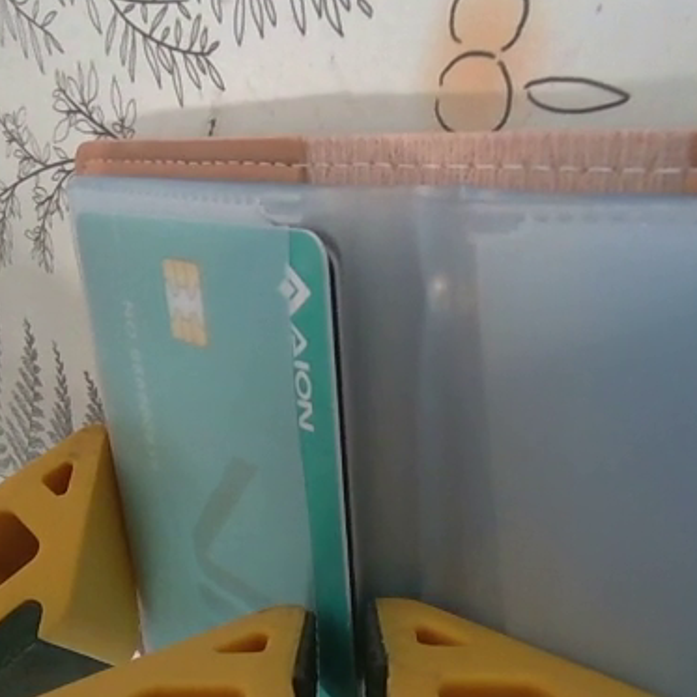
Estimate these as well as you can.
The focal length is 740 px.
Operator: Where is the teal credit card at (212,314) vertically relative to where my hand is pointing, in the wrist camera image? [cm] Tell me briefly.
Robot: Estimate: 4 centimetres up.
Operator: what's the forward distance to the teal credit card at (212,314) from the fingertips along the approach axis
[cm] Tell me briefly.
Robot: 2 centimetres.
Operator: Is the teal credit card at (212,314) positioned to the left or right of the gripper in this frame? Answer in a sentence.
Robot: I'd say left.
